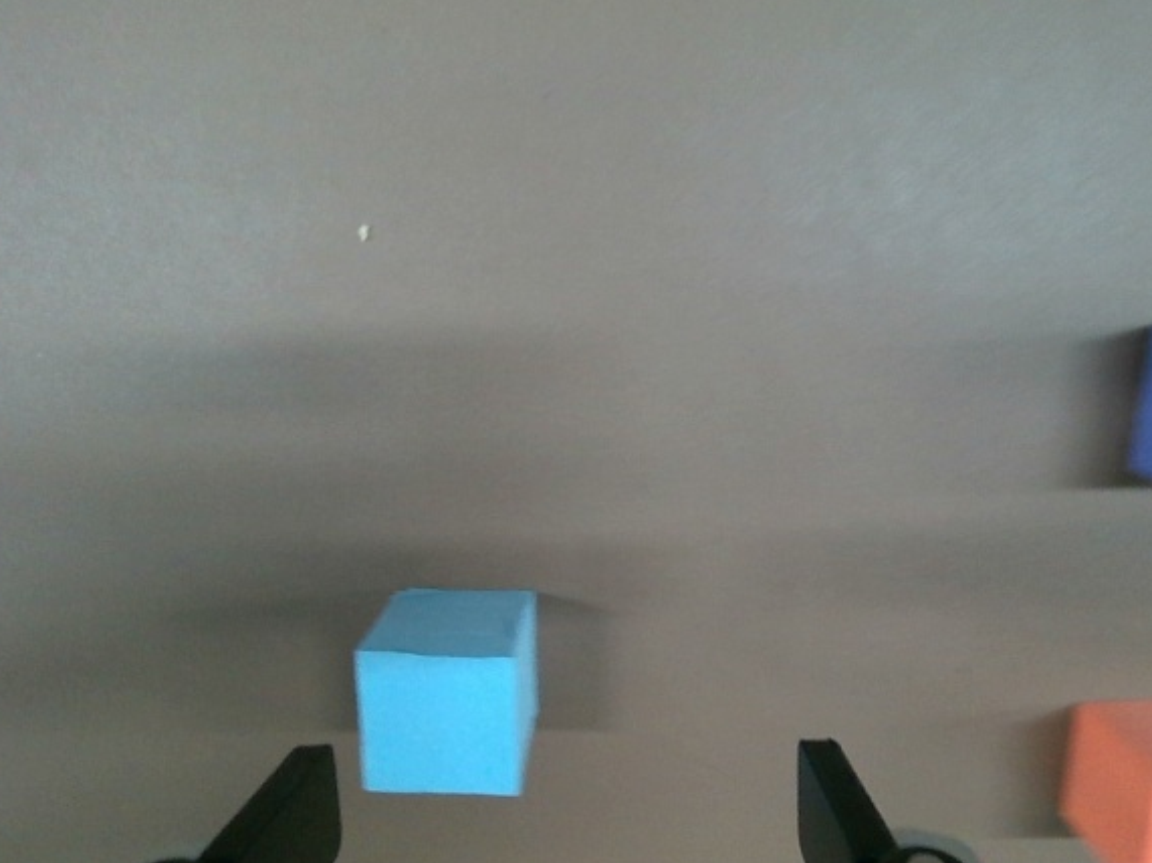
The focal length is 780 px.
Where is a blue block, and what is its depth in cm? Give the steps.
Position in the image: (446, 690)
Edge pixels: (444, 794), (448, 592)
Size in the image = sqrt((448 - 444)^2 + (794 - 592)^2) = 202 px
Physical size ≈ 7.9 cm
Depth = focal length * physical size / size in the image = 780 * 7.9 / 202 = 30.5 cm
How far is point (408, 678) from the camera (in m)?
0.28
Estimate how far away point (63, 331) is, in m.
0.31
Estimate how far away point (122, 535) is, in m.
0.33
